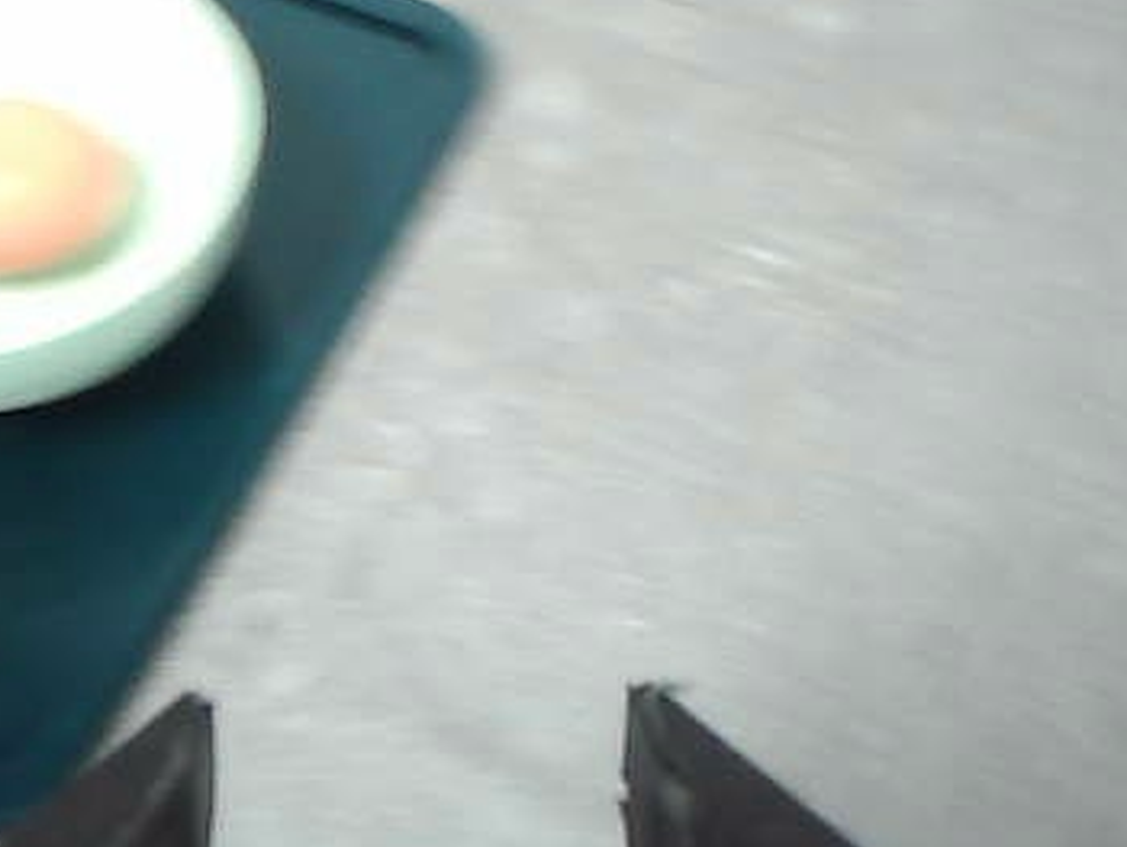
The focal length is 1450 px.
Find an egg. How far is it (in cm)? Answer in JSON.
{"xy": [11, 185], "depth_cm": 36.3}
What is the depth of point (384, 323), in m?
0.380
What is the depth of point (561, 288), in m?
0.387
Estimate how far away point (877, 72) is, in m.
0.433
